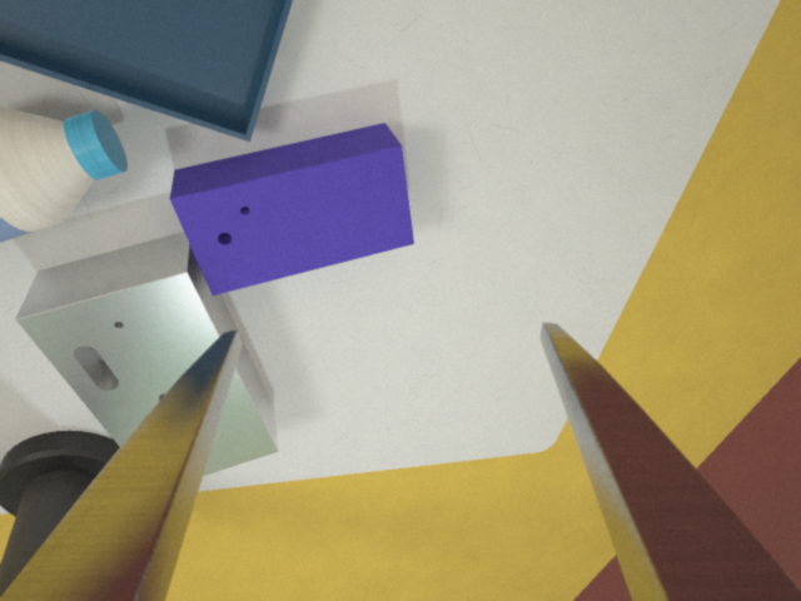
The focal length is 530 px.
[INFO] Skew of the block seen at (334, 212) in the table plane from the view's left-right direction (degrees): 7
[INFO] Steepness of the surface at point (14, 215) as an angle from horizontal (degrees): 23
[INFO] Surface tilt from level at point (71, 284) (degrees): 90
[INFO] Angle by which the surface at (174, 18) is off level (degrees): 0
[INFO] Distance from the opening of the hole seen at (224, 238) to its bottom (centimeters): 1
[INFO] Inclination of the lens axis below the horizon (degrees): 50
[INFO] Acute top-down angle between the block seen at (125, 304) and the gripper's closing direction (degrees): 81
